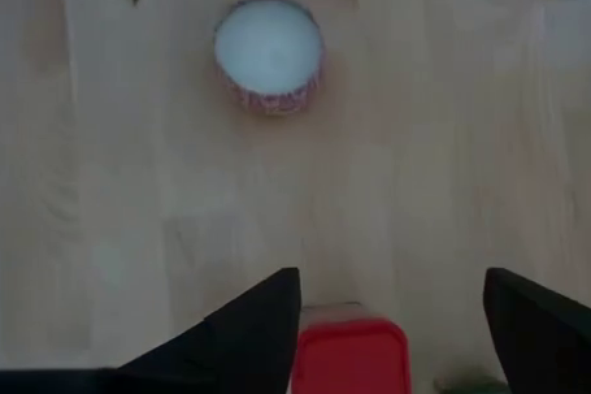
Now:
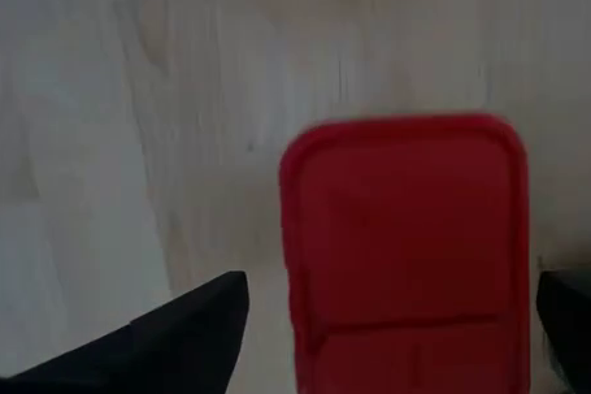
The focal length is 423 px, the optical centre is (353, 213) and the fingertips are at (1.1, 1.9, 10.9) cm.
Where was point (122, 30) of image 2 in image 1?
[167, 238]
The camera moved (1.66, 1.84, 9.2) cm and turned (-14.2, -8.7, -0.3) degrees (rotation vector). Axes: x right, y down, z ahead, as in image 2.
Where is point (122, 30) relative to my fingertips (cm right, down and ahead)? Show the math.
Match in image 1: (167, 238)
Lens distortion: small
With the camera's turn undone = (167, 238) rotated by (14.2, 8.7, 0.3) degrees = (237, 133)
Parallax in x = 237 − 122 = 115 px
Pixels from centre = 237 − 353 = -116 px
Depth = (focal length × move right − pixels from centre × move ahead) ÷ parallax = (423 × 1.66 − (-116) × 9.2) ÷ 115 = (702.18 − (-1067.2)) ÷ 115 = 1769.38 ÷ 115 = 15.4 cm
Right of the camera = (x − centre x) × depth ÷ focal length = (122 − 353) × 15.4 ÷ 423 = -8.4 cm
Down from the camera = (y − centre y) × depth ÷ focal length = (30 − 213) × 15.4 ÷ 423 = -6.7 cm
From the fingertips = (right, down, depth) − fingertips = (-8.4, -6.7, 15.4) − (1.1, 1.9, 10.9) = (-9.5, -8.6, 4.5) cm
Between the fingers? no
